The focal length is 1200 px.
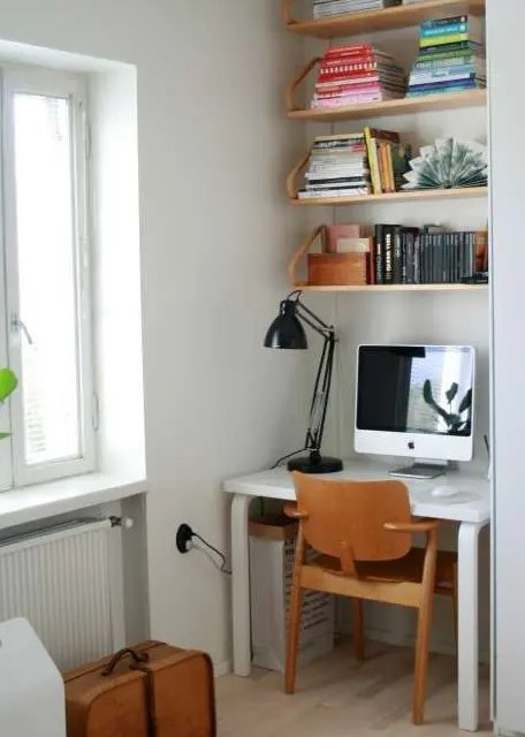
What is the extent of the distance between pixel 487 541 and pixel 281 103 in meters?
1.75

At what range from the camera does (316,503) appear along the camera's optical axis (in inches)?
149

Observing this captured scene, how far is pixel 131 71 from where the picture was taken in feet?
12.4

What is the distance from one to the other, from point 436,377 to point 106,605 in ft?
4.48

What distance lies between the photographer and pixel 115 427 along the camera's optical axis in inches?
155

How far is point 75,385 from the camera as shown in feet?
12.9

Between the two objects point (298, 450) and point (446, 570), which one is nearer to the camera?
point (446, 570)

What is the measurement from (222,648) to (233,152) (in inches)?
68.9

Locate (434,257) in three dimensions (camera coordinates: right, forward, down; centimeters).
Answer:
(59, 410, -38)

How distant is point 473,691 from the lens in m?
3.67

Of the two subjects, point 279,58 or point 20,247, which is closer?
point 20,247

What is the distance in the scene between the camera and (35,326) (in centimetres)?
377

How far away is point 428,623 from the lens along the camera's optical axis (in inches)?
146

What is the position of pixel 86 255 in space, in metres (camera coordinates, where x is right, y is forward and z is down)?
(-0.57, 3.92, -0.37)

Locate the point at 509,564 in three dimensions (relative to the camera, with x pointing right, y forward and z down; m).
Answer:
(0.74, 3.56, 0.58)

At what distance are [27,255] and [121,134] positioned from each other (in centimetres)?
49

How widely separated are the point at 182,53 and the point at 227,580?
1820mm

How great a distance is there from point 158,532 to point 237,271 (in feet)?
3.18

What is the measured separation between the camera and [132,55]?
376 cm

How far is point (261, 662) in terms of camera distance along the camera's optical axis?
4262 millimetres
